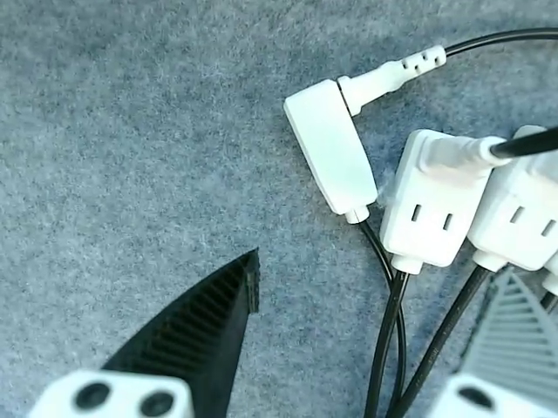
[request] The surface at (285, 216) or the surface at (520, 178), which one's closer? Answer in a sentence.
[reply] The surface at (520, 178) is the nearer one.
[request] What's the depth of the surface at (91, 298) in this frame? Tell me briefly.
[reply] Close to 228 mm.
[request] i need the depth for the surface at (191, 266)
Tell me briefly.
[reply] Approximately 211 mm.
[request] Estimate depth: the surface at (148, 149). Tell me briefly.
[reply] 204 mm from the camera.
[request] Is the surface at (64, 259) less than 100 mm away from where the picture was taken?
[reply] No
[request] How far from the camera would you say the surface at (287, 282) is? Tell me briefly.
[reply] Close to 202 mm.
